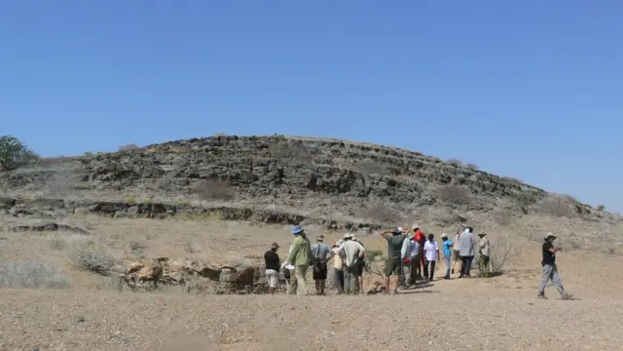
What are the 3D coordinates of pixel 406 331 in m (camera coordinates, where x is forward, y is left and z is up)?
(8.33, -1.30, -2.12)

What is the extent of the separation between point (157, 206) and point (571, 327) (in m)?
29.7

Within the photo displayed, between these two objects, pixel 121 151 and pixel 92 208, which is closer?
pixel 92 208

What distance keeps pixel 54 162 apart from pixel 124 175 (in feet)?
25.0

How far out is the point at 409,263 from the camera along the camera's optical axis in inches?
605

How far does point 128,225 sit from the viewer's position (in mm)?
30828

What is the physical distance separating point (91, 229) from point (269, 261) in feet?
54.9

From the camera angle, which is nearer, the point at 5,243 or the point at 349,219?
the point at 5,243

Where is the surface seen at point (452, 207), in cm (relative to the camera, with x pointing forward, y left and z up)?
(4666, -1077, -242)

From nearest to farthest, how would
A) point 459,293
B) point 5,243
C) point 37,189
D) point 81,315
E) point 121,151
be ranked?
1. point 81,315
2. point 459,293
3. point 5,243
4. point 37,189
5. point 121,151

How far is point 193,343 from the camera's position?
7.41 meters

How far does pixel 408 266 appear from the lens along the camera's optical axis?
53.1 ft

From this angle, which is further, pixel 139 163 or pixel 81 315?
pixel 139 163

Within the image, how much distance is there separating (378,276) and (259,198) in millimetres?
23773

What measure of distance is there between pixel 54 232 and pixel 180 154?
25313 millimetres

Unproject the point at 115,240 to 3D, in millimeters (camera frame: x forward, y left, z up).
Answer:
(24016, 7728, -2550)

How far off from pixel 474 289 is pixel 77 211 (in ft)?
85.2

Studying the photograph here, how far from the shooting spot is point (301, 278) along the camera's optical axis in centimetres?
1283

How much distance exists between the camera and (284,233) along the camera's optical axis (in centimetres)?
3372

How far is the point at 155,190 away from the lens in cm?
4203

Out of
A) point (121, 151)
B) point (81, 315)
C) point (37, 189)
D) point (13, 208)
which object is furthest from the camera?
point (121, 151)

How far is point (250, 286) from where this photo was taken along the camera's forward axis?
15.8m

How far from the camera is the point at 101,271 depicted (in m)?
15.5
